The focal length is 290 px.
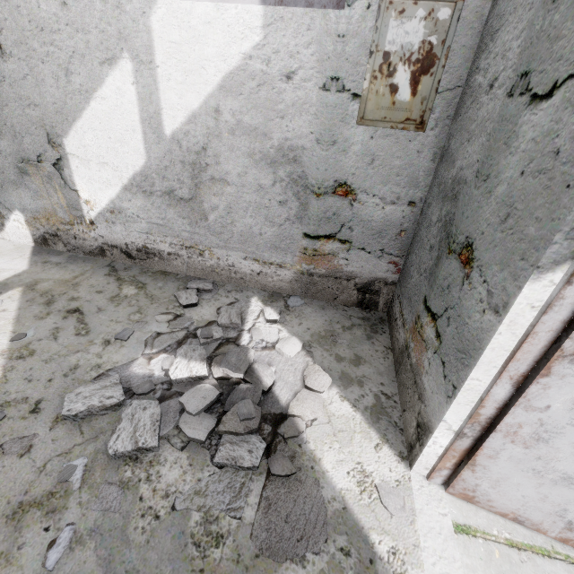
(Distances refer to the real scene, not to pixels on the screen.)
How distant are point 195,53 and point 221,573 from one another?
3617 millimetres

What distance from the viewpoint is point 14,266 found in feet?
11.5

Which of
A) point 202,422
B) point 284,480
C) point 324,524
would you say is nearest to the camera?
point 324,524

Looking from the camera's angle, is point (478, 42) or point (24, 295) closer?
point (478, 42)

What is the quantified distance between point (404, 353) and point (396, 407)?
443 mm

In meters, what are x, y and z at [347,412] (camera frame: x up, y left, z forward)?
(-0.96, -0.47, 2.21)

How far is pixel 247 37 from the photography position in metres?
2.36

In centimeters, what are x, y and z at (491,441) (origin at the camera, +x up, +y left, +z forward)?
(-80, -106, 148)

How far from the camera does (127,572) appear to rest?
137 centimetres

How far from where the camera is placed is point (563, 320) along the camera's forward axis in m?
1.13

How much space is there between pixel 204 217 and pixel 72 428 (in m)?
2.24

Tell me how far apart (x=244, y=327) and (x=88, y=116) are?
2702mm

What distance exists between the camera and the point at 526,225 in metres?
1.18

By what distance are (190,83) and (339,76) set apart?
1338 millimetres

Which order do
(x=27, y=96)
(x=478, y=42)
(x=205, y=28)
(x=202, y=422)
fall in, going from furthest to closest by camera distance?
(x=27, y=96), (x=205, y=28), (x=478, y=42), (x=202, y=422)

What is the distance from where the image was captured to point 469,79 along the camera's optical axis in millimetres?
2131

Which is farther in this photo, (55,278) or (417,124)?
(55,278)

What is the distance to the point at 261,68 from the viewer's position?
2.44 meters

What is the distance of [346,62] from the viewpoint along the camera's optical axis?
2.31 meters

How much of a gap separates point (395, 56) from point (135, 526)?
352cm

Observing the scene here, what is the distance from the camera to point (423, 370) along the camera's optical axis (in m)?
1.96

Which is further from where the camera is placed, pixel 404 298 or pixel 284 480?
pixel 404 298

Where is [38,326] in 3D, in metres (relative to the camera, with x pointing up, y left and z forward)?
(-0.37, 2.33, 2.69)
